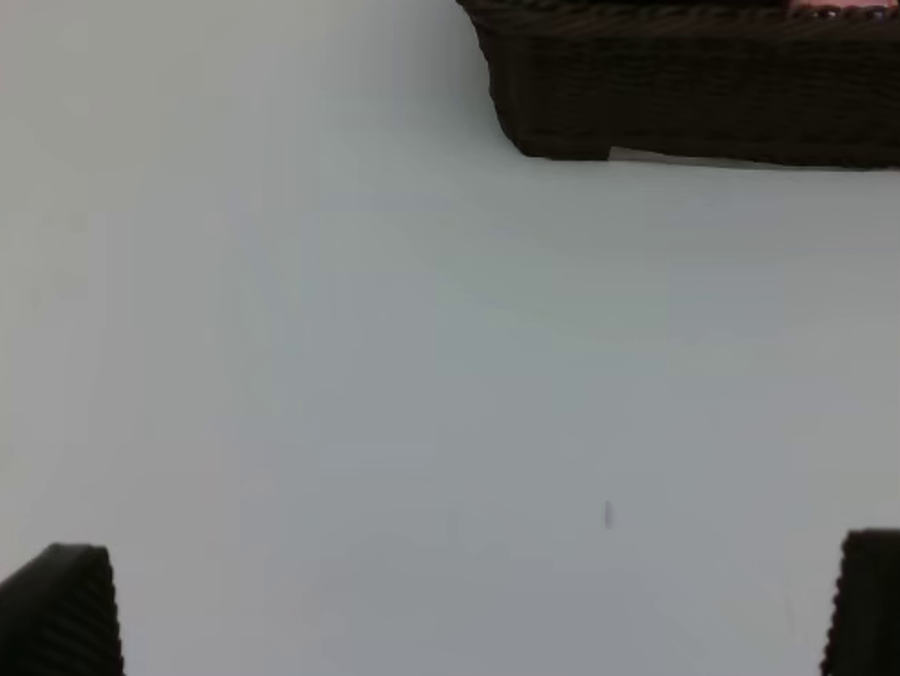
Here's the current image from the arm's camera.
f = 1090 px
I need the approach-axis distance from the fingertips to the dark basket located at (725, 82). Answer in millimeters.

About 383 mm along the axis.

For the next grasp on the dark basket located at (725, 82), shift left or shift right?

Pretty sure it's right.

